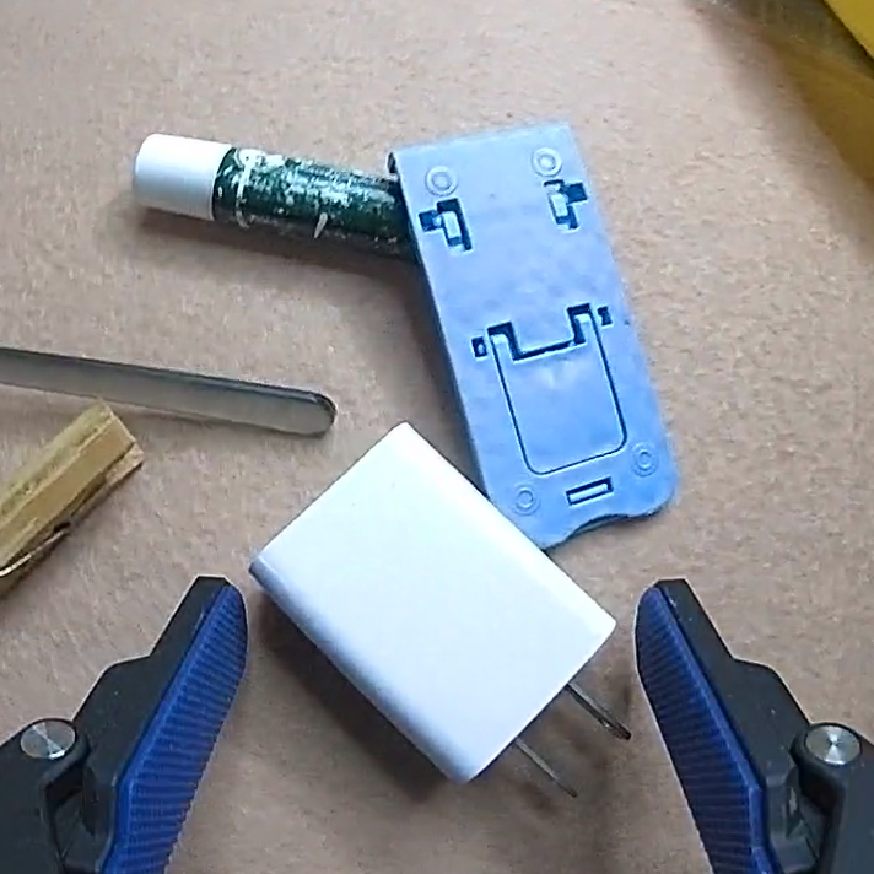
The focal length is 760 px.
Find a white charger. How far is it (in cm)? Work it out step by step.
Location: (410, 582)
Endpoints: (380, 709), (538, 549)
Apparent span = sqrt((538 - 380)^2 + (709 - 549)^2) = 225 px
Physical span: about 3.4 cm
Depth = focal length * physical span / apparent span = 760 * 3.4 / 225 = 11.5 cm
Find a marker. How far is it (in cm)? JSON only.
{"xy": [192, 177], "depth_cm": 14.0}
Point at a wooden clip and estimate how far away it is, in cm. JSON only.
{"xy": [90, 454], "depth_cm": 12.2}
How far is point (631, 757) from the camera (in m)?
0.13
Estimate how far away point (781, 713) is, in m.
0.08
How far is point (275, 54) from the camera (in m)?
0.17
